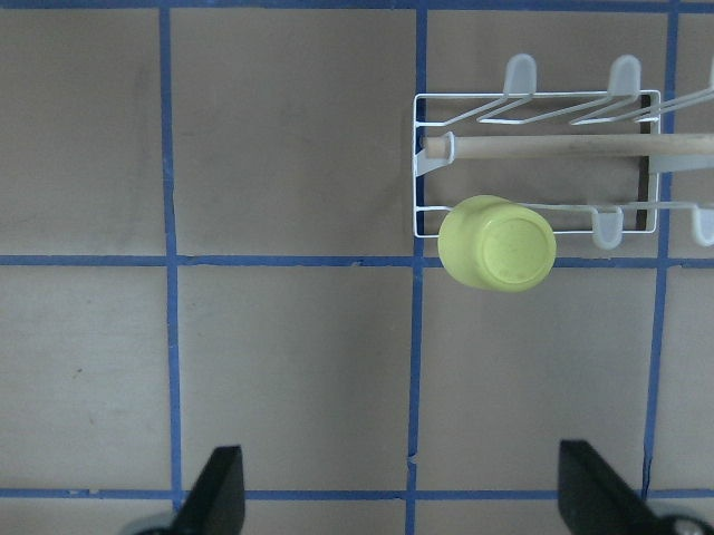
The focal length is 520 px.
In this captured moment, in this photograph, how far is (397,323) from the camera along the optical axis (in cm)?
50.9

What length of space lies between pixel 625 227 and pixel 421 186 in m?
0.201

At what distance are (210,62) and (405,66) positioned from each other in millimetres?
179

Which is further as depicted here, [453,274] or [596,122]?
[596,122]

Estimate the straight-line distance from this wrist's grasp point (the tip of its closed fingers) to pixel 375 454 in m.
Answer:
0.388

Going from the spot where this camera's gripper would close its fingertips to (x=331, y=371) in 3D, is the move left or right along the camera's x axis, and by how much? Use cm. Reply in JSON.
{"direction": "left", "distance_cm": 3.8}

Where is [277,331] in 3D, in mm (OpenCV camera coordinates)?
(-80, 61, 509)

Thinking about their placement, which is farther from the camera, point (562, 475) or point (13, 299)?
point (13, 299)

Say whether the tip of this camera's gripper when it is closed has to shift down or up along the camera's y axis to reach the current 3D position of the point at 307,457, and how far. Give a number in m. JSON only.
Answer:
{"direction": "down", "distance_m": 0.134}

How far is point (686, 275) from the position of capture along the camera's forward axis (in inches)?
19.83

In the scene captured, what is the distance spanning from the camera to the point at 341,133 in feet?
1.592

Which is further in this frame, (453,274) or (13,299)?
(13,299)

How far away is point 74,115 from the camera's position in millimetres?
481

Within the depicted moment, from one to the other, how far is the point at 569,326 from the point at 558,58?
0.833 ft

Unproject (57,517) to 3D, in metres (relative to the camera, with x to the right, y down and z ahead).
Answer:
(-0.311, 0.257, 0.533)

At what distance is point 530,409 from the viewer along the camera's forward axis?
1.709ft

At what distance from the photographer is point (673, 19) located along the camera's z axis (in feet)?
1.549

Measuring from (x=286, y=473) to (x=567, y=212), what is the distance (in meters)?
0.381

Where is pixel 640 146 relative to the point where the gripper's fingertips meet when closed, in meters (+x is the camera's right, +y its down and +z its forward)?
(0.162, -0.133, 0.158)

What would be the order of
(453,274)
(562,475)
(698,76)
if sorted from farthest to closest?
(698,76) > (453,274) > (562,475)

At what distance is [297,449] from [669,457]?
38.2 cm

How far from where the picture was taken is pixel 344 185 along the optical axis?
49.1 cm

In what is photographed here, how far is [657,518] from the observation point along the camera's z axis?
0.109 meters

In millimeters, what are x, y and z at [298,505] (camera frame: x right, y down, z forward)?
(-62, 243, 533)

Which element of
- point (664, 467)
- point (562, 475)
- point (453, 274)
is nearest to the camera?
point (562, 475)

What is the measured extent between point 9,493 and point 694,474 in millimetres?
706

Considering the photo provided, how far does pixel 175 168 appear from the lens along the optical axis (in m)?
0.488
